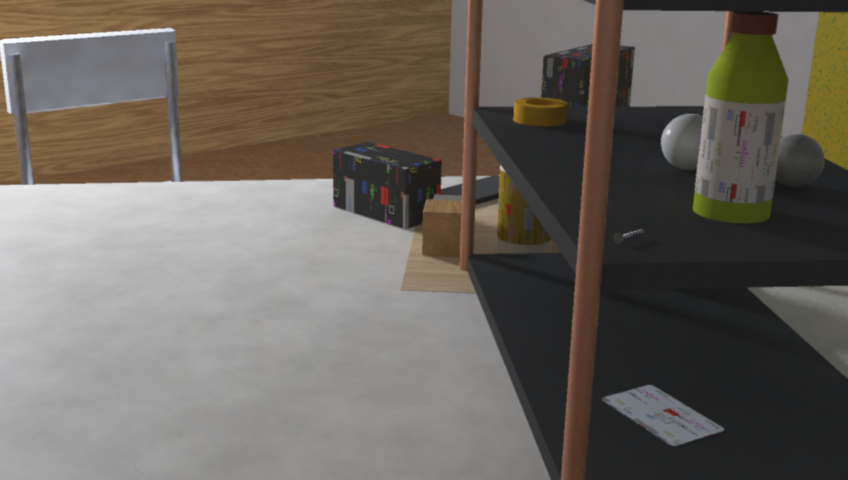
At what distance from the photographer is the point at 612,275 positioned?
622 millimetres

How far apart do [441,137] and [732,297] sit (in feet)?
13.78

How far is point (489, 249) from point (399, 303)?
0.21 m

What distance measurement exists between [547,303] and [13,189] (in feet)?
2.77

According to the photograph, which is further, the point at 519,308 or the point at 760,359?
the point at 519,308

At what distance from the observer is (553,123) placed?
1.00m

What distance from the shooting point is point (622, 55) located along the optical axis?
52.78 inches

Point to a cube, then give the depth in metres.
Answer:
[441, 228], 1.183 metres

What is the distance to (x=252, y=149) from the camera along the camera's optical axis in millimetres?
4861

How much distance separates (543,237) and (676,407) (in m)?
0.42

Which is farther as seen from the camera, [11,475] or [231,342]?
[231,342]

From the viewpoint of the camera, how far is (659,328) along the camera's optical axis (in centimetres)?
95.7

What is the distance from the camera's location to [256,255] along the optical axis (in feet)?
3.89

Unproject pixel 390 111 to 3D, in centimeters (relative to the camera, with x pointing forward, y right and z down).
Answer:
(549.2, -18.5, -71.1)

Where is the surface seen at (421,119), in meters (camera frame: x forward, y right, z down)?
(5.610, -0.014, -0.681)

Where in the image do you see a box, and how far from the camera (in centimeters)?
[384, 183], 129.5 centimeters

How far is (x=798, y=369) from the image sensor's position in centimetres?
87.7

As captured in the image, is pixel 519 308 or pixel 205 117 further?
pixel 205 117

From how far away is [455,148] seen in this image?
496.1cm
